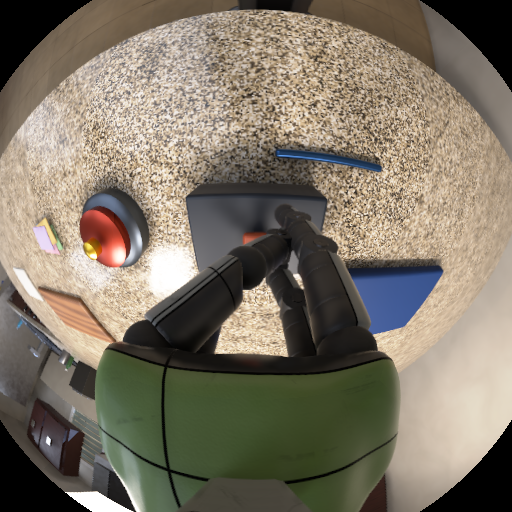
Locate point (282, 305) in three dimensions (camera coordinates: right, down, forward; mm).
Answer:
(15, 28, 102)

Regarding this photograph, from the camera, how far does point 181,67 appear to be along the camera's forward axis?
0.349 feet

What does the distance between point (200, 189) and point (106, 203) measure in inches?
5.11

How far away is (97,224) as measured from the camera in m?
0.163

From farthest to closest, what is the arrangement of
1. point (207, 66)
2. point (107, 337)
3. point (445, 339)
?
1. point (445, 339)
2. point (107, 337)
3. point (207, 66)

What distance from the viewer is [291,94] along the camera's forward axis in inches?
5.17

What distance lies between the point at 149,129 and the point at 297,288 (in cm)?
22.0

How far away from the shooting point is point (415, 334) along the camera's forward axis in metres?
0.455

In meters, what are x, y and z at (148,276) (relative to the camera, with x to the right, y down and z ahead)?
(-0.181, 0.034, 0.270)

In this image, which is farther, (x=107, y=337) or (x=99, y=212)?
(x=107, y=337)

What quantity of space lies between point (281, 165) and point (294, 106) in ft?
0.223

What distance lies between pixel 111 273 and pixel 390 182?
47.3cm

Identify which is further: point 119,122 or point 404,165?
point 404,165

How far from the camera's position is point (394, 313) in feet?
0.998

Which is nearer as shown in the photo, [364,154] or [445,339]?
[364,154]

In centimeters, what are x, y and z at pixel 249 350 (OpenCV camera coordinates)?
(-1.6, 23.3, 41.2)

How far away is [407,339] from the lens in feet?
1.535

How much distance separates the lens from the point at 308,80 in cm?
12.0

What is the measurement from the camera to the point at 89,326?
38.4 cm

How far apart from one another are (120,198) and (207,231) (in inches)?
5.13

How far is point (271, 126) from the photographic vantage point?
0.153m

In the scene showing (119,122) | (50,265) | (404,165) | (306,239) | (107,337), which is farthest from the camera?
(107,337)

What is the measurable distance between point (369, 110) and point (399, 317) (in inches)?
16.27
